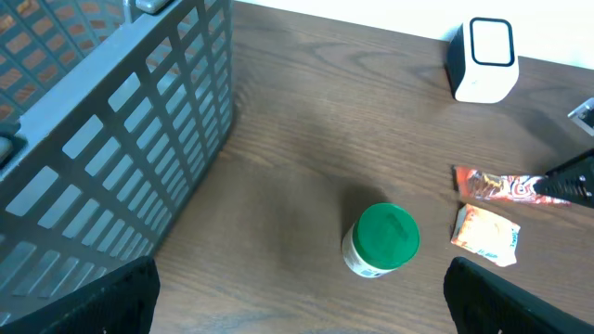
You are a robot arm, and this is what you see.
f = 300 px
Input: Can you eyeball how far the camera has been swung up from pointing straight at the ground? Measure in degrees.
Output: Roughly 28°.
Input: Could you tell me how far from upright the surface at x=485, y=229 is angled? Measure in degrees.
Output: Roughly 81°.
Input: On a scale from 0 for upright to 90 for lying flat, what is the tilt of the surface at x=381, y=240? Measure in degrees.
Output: Roughly 88°.
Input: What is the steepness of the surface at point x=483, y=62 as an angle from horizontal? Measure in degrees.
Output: Roughly 15°.
